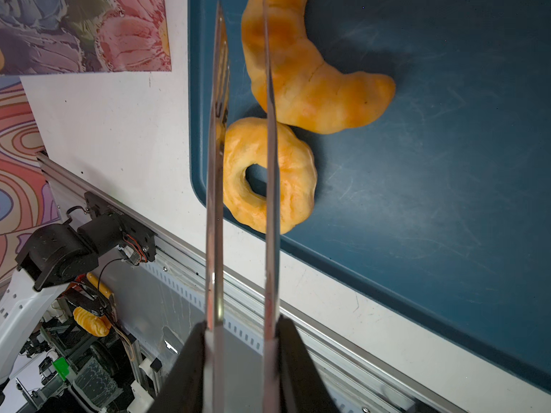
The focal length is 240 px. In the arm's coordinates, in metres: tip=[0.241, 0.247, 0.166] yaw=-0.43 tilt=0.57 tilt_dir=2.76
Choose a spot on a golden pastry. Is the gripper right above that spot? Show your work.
Golden pastry: at (248, 133)
Going straight down, the gripper lands at: (337, 187)
Gap right in the picture ≈ -0.074 m
Gap up in the picture ≈ 0.039 m
Picture right, in the arm's axes = (cos(yaw), sin(yaw)) = (cos(-0.43), sin(-0.43)) = (0.909, -0.417)
Picture up, in the arm's axes = (-sin(yaw), cos(yaw)) = (0.417, 0.909)
Move = gap right × picture right + gap up × picture up = -0.074 × (0.909, -0.417) + 0.039 × (0.417, 0.909) = (-0.051, 0.066) m
Target = tip + move = (0.241, 0.247) + (-0.051, 0.066) = (0.190, 0.313) m
Distance to move = √((-0.051)² + 0.066²) = 0.083 m
Lined up (within 0.02 m)? 0.083 ≥ 0.02, so no
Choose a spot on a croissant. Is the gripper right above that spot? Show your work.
Croissant: at (327, 101)
Going straight down, the gripper lands at: (337, 187)
Gap right in the picture ≈ -0.010 m
Gap up in the picture ≈ 0.068 m
Picture right, in the arm's axes = (cos(yaw), sin(yaw)) = (cos(-0.43), sin(-0.43)) = (0.909, -0.417)
Picture up, in the arm's axes = (-sin(yaw), cos(yaw)) = (0.417, 0.909)
Move = gap right × picture right + gap up × picture up = -0.010 × (0.909, -0.417) + 0.068 × (0.417, 0.909) = (0.019, 0.066) m
Target = tip + move = (0.241, 0.247) + (0.019, 0.066) = (0.260, 0.313) m
Distance to move = √(0.019² + 0.066²) = 0.069 m
Lined up (within 0.02 m)? 0.069 ≥ 0.02, so no
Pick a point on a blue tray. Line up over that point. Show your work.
Blue tray: at (451, 222)
Going straight down, the gripper lands at: (337, 187)
Gap right in the picture ≈ 0.081 m
Gap up in the picture ≈ -0.006 m
Picture right, in the arm's axes = (cos(yaw), sin(yaw)) = (cos(-0.43), sin(-0.43)) = (0.909, -0.417)
Picture up, in the arm's axes = (-sin(yaw), cos(yaw)) = (0.417, 0.909)
Move = gap right × picture right + gap up × picture up = 0.081 × (0.909, -0.417) + (-0.006) × (0.417, 0.909) = (0.071, -0.039) m
Target = tip + move = (0.241, 0.247) + (0.071, -0.039) = (0.312, 0.208) m
Distance to move = √(0.071² + (-0.039)²) = 0.081 m
Lined up already (within 0.02 m)? 0.081 ≥ 0.02, so no
